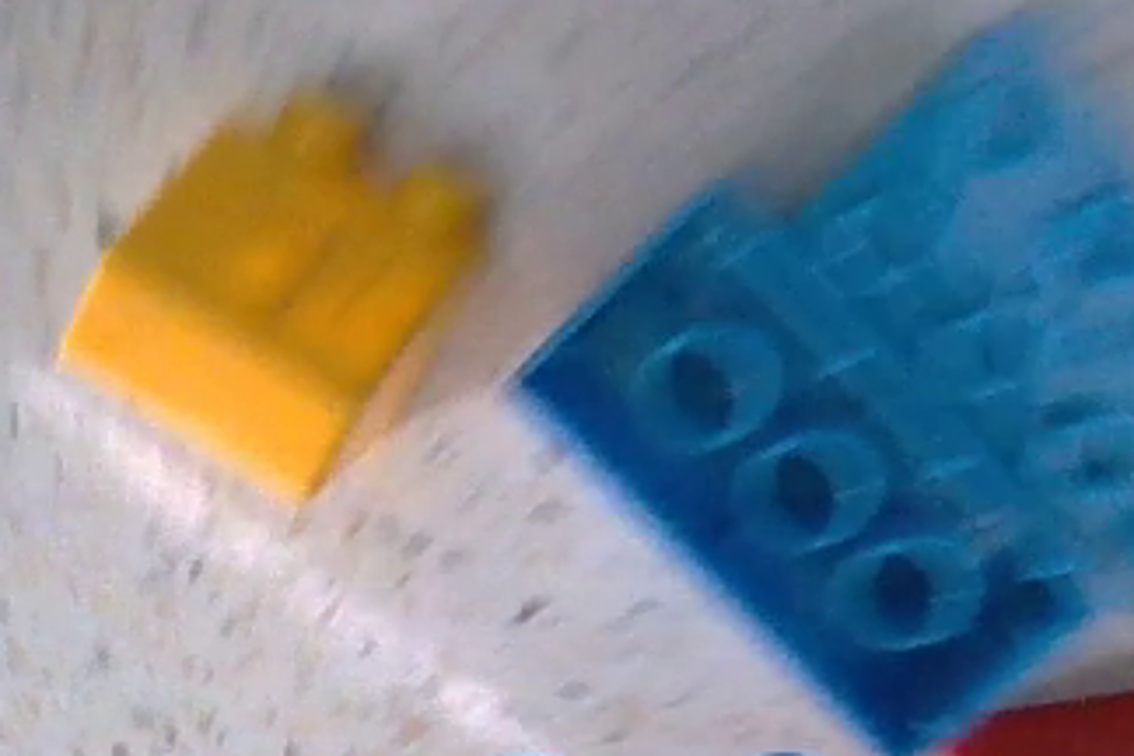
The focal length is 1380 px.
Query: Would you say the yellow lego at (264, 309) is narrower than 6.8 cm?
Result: yes
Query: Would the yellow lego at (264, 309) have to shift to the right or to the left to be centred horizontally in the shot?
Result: right
